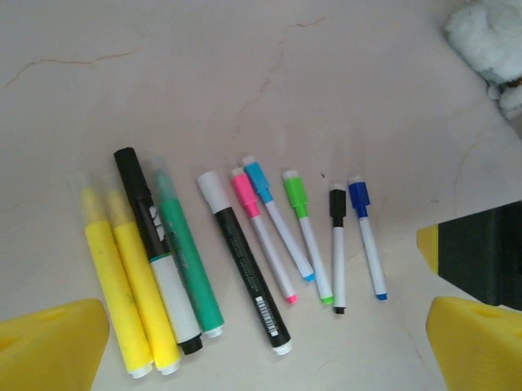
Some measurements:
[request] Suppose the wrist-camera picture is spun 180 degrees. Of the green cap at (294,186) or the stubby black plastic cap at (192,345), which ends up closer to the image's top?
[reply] The stubby black plastic cap.
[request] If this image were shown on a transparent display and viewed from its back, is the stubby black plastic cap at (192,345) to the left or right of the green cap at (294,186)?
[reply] Right.
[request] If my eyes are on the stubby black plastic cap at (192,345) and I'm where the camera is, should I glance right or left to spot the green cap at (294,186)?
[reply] Right.
